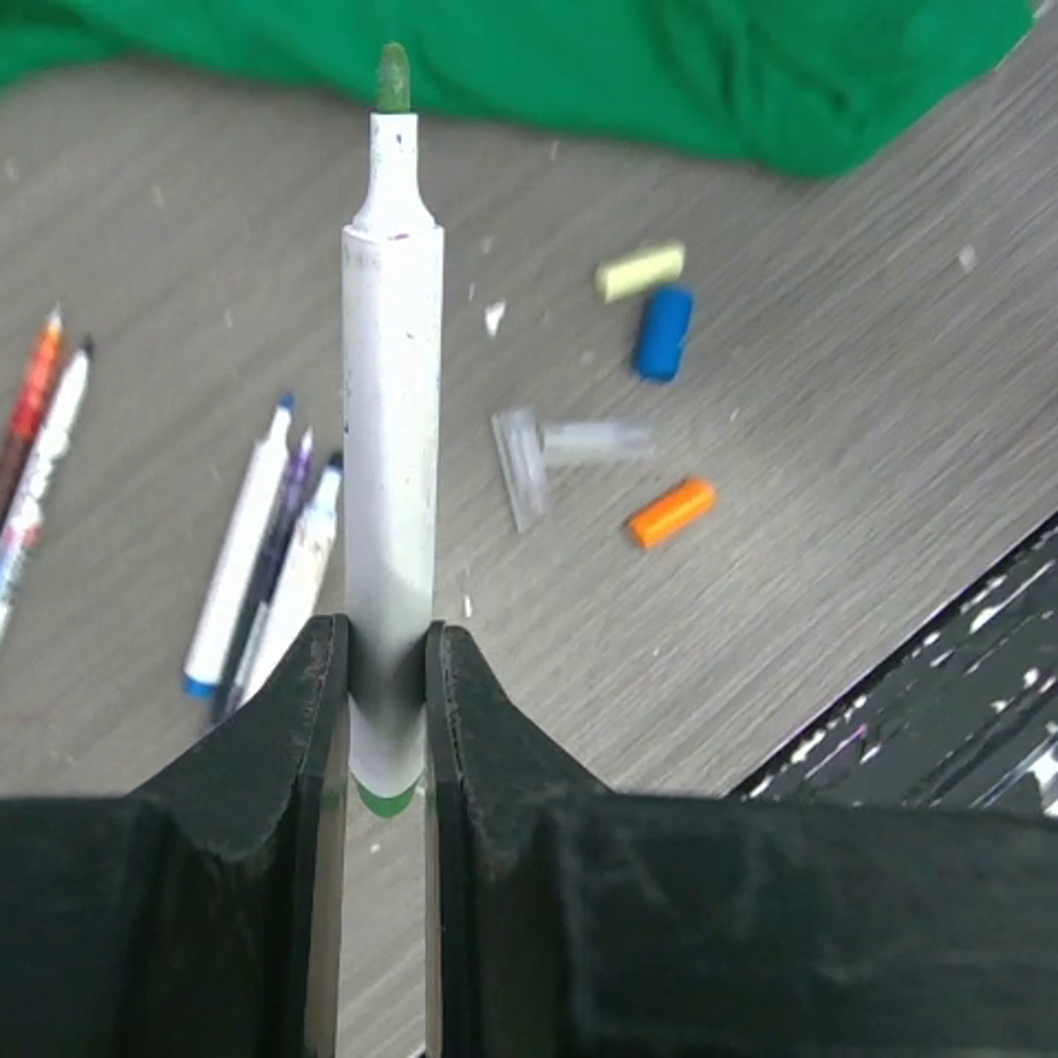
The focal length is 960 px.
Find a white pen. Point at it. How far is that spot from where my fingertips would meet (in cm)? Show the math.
Where the fingertips would meet: at (375, 649), depth: about 14.9 cm
White pen: at (393, 419), depth: about 11.9 cm
Ahead = object depth - fingertip depth = 11.9 - 14.9 = -3.0 cm
Right of the fingertips: about 0.3 cm
Down from the fingertips: about -3.2 cm
Distance = sqrt(ahead^2 + right^2 + down^2) = sqrt((-3.0)^2 + 0.3^2 + (-3.2)^2) = 4.4 cm
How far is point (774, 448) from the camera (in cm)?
35.4
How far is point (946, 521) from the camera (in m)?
0.356
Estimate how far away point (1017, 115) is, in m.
0.362
